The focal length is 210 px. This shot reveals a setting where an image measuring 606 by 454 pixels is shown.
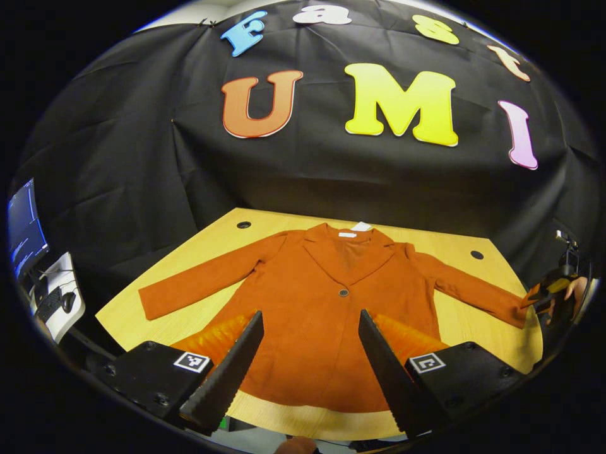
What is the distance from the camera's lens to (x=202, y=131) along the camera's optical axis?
664mm

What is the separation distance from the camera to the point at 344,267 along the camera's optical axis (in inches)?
18.70

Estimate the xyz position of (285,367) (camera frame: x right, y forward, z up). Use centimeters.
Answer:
(-3.2, 23.9, -24.6)

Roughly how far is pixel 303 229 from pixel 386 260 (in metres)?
0.297

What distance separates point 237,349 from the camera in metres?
0.084

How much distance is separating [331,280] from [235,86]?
32.12 inches

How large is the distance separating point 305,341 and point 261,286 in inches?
7.03

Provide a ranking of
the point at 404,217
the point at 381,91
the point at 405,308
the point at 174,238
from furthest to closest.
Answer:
the point at 174,238
the point at 404,217
the point at 381,91
the point at 405,308

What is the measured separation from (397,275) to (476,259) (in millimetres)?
306

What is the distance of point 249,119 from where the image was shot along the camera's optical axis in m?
0.600

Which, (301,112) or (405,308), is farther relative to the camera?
(301,112)

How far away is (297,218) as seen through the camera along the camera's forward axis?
74.7 centimetres

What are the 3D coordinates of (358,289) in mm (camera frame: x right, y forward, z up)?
(117, 400, -152)

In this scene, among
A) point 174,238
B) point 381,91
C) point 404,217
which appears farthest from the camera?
point 174,238

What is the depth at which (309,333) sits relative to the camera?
1.001ft

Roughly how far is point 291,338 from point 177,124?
100.1 cm

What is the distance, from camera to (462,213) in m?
0.523

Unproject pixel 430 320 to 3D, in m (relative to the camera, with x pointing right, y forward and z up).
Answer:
(0.242, 0.293, -0.204)

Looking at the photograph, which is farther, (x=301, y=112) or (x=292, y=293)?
(x=301, y=112)

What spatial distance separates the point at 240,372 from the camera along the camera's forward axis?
0.255 feet

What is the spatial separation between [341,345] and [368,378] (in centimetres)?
8.2

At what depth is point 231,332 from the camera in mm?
102

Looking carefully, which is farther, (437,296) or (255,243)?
(255,243)
